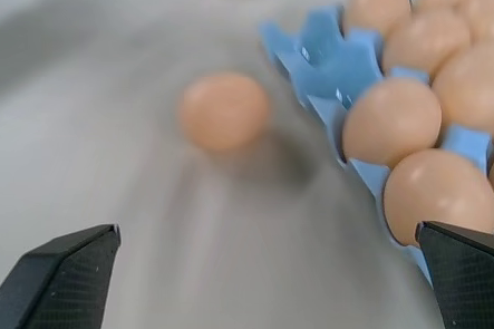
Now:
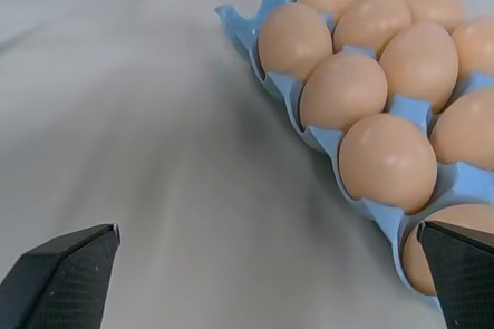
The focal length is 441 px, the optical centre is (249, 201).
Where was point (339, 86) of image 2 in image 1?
[386, 115]
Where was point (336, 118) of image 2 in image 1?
[381, 152]
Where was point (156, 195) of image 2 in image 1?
[186, 225]
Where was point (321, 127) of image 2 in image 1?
[365, 161]
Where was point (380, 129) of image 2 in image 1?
[432, 167]
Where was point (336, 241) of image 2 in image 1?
[377, 286]
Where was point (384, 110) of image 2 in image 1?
[436, 145]
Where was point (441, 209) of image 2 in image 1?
out of view
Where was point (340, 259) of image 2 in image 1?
[382, 307]
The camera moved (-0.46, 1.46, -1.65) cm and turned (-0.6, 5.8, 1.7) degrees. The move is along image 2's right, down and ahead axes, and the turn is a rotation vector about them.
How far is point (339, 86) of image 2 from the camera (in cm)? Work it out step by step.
Match in image 1: (386, 115)
Lens distortion: small
With the camera's turn undone = (386, 115) rotated by (0.6, -5.8, -1.7) degrees = (336, 109)
Disparity in y = 109 - 86 = 23 px
Pixels from centre = 109 - 201 = -92 px
Depth = (focal length * move down - pixels from centre * move ahead) / disparity = (441 * 1.46 - (-92) * (-1.65)) / 23 = (643.86 - 151.8) / 23 = 492.06 / 23 = 21.4 cm
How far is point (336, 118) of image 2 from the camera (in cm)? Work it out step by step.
Match in image 1: (381, 152)
Lens distortion: small
With the camera's turn undone = (381, 152) rotated by (0.6, -5.8, -1.7) degrees = (332, 145)
Disparity in y = 145 - 118 = 27 px
Pixels from centre = 145 - 201 = -56 px
Depth = (focal length * move down - pixels from centre * move ahead) / disparity = (441 * 1.46 - (-56) * (-1.65)) / 27 = (643.86 - 92.4) / 27 = 551.46 / 27 = 20.4 cm
